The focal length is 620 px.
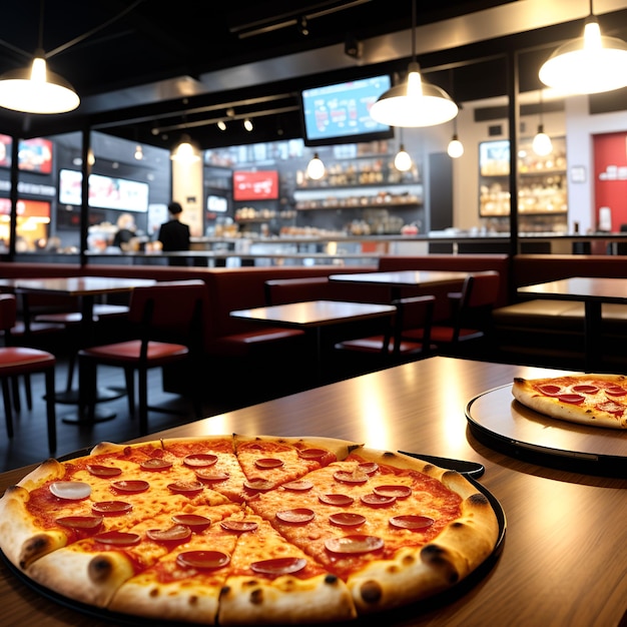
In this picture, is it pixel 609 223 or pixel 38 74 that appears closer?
pixel 38 74

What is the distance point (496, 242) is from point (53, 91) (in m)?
4.49

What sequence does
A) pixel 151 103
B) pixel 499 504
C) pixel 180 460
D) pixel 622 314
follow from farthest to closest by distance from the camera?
pixel 151 103 > pixel 622 314 > pixel 180 460 > pixel 499 504

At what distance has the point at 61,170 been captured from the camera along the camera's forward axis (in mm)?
11289

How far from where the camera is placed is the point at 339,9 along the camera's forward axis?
5.77 m

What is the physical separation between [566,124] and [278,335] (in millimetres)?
8020

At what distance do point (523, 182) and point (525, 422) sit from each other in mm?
10945

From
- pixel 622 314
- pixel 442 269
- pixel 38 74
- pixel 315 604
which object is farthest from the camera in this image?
pixel 442 269

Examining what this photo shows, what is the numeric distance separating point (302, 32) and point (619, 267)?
3611 millimetres

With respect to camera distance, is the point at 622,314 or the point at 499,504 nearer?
the point at 499,504

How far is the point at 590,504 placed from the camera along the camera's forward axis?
0.68m

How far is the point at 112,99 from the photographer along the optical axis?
8234 millimetres

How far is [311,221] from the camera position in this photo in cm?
1286

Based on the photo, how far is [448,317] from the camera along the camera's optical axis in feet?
18.4

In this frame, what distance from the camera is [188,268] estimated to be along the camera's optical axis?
553 cm

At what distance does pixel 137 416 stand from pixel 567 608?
4.19 metres

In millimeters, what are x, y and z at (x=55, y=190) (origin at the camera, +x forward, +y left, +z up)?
(12102, 5009, 2383)

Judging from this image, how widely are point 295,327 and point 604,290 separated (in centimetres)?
153

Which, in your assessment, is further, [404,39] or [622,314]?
[404,39]

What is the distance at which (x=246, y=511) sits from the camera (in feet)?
2.17

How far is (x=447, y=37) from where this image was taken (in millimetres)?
5918

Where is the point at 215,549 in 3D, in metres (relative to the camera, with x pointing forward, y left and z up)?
(0.56, 0.09, -0.21)

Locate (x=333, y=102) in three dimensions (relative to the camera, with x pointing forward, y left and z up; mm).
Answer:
(7070, -222, 2392)
